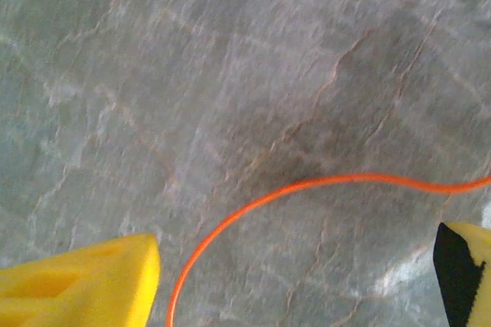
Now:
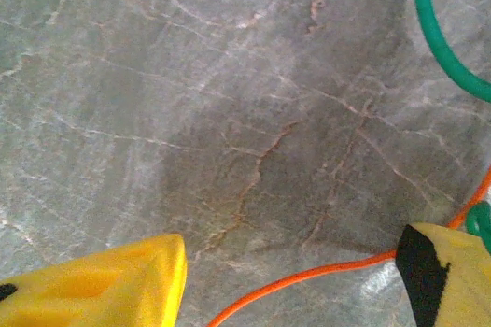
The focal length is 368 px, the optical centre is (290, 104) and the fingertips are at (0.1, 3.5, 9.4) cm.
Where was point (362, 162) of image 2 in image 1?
[428, 65]
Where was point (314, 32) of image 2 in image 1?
out of view
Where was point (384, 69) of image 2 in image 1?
out of view
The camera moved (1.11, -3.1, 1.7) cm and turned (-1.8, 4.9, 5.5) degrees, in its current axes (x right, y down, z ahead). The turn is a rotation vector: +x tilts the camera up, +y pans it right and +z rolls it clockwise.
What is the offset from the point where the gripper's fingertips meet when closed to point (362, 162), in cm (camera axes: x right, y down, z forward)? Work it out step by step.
In image 1: (428, 65)
Lens distortion: small
With the camera's turn undone = (428, 65) rotated by (1.8, -4.9, -5.5) degrees = (389, 43)
Shift in y = 43 - 162 = -119 px
Pixels from centre = 43 - 104 = -61 px
Depth = (focal length · move down - pixels from centre · move ahead) / shift = (368 · (-3.1) - (-61) · 1.7) / (-119) = (-1140.8 - (-103.7)) / (-119) = -1037.1 / (-119) = 8.7 cm
Right of the camera = (x - centre x) · depth / focal length = (362 - 290) · 8.7 / 368 = 1.7 cm
Down from the camera = (y - centre y) · depth / focal length = (162 - 104) · 8.7 / 368 = 1.4 cm
From the fingertips = (right, down, depth) - fingertips = (1.7, 1.4, 8.7) - (0.1, 3.5, 9.4) = (1.6, -2.1, -0.7) cm
Between the fingers? no
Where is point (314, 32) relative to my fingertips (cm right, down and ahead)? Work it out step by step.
In image 1: out of view, so can't triangulate
Depth ≈ 8.4 cm
Right of the camera = (x - centre x) · depth / focal length = (314 - 290) · 8.4 / 368 = 0.5 cm
Down from the camera = (y - centre y) · depth / focal length = (32 - 104) · 8.4 / 368 = -1.6 cm
From the fingertips = (right, down, depth) - fingertips = (0.5, -1.6, 8.4) - (0.1, 3.5, 9.4) = (0.4, -5.1, -1.0) cm
Between the fingers? no
